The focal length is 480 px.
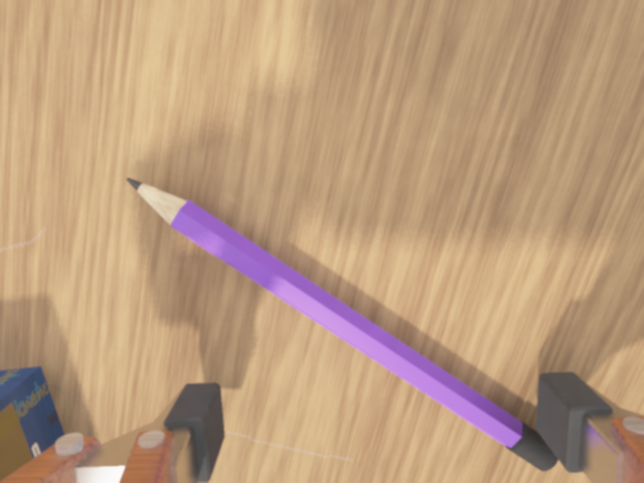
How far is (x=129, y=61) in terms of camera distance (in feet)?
0.328

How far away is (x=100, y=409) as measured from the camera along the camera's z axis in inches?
4.90

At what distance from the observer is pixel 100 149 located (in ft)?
0.346

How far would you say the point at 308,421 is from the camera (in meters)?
0.122

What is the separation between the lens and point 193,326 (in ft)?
0.382

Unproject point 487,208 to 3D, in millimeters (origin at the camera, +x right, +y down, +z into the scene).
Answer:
(36, -7, 104)

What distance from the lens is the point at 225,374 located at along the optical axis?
0.120m

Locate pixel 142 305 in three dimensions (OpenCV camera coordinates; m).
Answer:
(-0.043, 0.015, 0.116)

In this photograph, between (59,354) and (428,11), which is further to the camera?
(59,354)

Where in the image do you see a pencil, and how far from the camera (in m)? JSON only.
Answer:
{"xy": [348, 325], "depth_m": 0.106}

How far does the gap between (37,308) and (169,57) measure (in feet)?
0.225

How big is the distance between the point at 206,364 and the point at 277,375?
1.8 centimetres

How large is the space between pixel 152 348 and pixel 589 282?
104 mm

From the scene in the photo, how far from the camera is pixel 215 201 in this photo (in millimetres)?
107

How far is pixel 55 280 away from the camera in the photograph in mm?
115

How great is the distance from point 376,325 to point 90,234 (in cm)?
7.0

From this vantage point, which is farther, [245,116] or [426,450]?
[426,450]
